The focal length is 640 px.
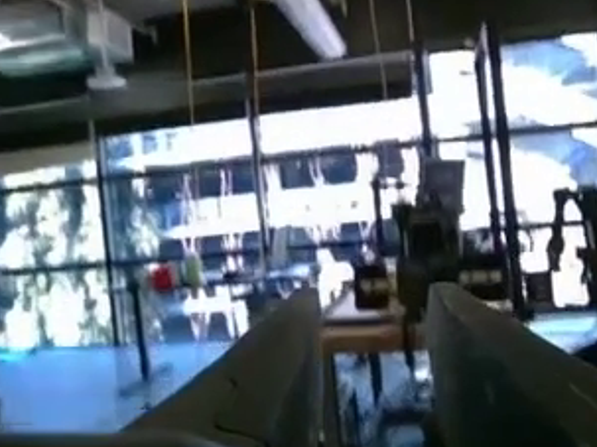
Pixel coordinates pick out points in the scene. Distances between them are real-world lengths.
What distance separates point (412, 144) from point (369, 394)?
2.38 m

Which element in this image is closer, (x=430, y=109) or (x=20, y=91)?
(x=430, y=109)

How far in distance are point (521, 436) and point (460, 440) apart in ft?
0.07

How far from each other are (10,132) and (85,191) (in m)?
0.87

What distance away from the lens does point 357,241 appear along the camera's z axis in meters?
5.01

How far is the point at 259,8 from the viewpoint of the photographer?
5.36 meters

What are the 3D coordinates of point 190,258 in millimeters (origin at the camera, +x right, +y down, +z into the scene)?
(-860, 280, 5146)

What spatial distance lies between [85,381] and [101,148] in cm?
186.7

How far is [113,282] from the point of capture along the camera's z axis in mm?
5215

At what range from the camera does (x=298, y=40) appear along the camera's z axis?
5.29 m

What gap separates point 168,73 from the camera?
539.6 cm

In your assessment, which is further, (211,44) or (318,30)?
(211,44)

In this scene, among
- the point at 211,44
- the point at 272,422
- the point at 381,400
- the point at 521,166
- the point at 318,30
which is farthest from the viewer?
the point at 211,44

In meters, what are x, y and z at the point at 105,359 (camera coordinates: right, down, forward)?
(-1.568, 1.104, 5.283)

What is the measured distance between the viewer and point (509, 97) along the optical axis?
4996mm

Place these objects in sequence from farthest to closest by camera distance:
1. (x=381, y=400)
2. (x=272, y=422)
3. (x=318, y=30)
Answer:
(x=318, y=30) > (x=381, y=400) > (x=272, y=422)

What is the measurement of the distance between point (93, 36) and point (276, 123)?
160.6 centimetres

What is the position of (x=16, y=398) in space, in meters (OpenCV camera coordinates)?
(-2.061, 1.282, 4.769)

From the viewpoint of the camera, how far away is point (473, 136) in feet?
16.26

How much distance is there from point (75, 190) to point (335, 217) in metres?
2.17

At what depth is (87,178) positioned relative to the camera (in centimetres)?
533.2

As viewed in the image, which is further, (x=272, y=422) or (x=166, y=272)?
(x=166, y=272)

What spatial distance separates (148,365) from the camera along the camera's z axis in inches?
201.82
